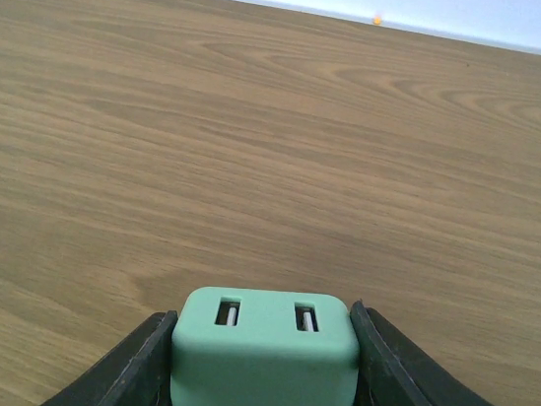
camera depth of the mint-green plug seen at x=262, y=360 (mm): 77
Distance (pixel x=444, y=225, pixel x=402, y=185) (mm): 29
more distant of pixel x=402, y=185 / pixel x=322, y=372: pixel x=402, y=185
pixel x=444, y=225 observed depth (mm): 190
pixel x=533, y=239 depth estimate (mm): 187
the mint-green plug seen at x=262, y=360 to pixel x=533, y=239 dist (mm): 170
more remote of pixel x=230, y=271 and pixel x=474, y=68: pixel x=474, y=68
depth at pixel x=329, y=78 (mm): 246
